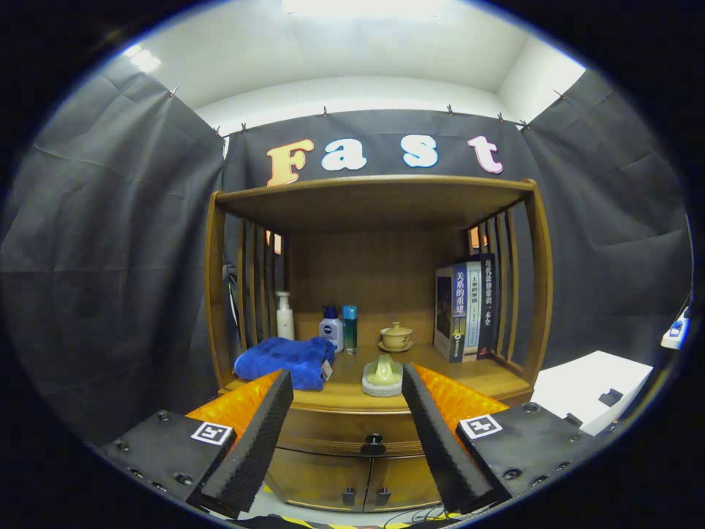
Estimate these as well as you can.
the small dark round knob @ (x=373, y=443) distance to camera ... 27.4 cm
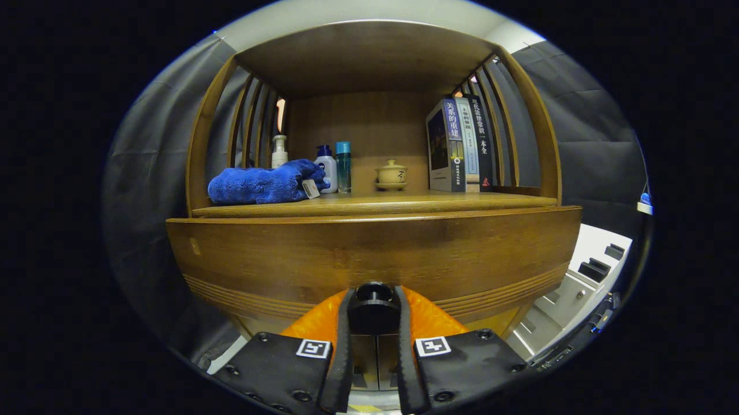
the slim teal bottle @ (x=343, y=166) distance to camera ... 45.0 cm
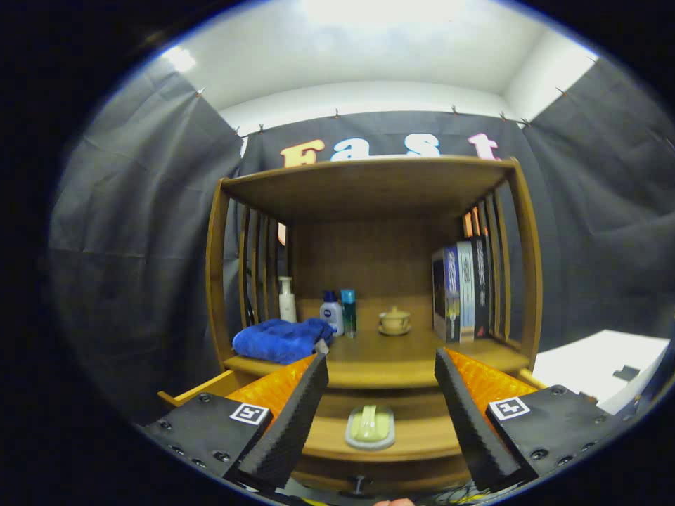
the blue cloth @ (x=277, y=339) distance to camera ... 38.1 cm
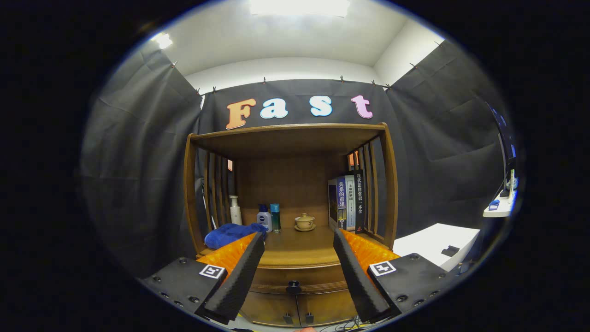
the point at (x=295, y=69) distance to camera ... 143.6 cm
